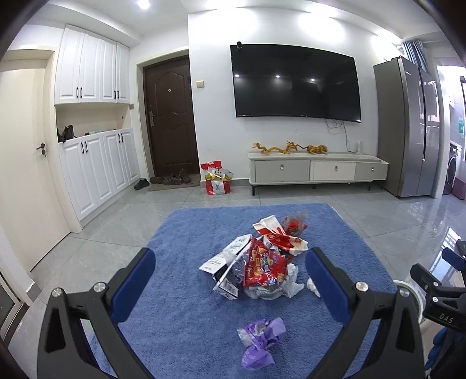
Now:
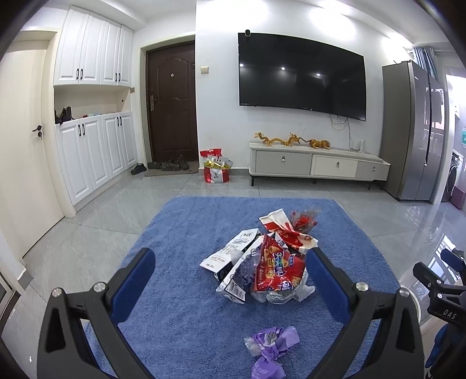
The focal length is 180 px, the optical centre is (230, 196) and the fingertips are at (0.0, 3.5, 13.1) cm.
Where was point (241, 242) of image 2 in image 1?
[235, 247]
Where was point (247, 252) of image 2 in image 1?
[240, 255]
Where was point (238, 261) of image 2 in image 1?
[232, 262]
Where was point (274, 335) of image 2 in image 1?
[263, 326]
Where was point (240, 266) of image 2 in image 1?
[233, 267]
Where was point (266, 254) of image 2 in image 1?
[254, 255]
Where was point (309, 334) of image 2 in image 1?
[299, 327]
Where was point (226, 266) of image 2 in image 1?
[222, 268]
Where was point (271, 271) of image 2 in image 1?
[259, 269]
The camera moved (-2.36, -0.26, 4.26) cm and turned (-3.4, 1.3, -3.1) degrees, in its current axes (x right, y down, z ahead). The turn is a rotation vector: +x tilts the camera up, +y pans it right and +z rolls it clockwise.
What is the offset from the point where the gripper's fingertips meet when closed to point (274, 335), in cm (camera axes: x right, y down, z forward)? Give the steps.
Same point in image 1: (263, 326)
Lens distortion: too large to triangulate
Estimated depth ≈ 17.2 cm
Right of the camera ≈ 5.6 cm
Down from the camera ≈ 17.7 cm
From the fingertips = (right, down, depth) − fingertips = (5.6, 17.7, 17.2) − (0.0, 3.5, 13.1) = (5.6, 14.2, 4.1) cm
Would closing now pinch that exact spot? no
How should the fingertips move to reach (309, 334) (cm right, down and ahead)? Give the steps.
Same point in image 1: (299, 327)
Lens distortion: too large to triangulate
Estimated depth ≈ 19.0 cm
Right of the camera ≈ 12.0 cm
Down from the camera ≈ 20.7 cm
From the fingertips = (right, down, depth) − fingertips = (12.0, 20.7, 19.0) − (0.0, 3.5, 13.1) = (12.0, 17.2, 5.9) cm
Would closing now pinch that exact spot? no
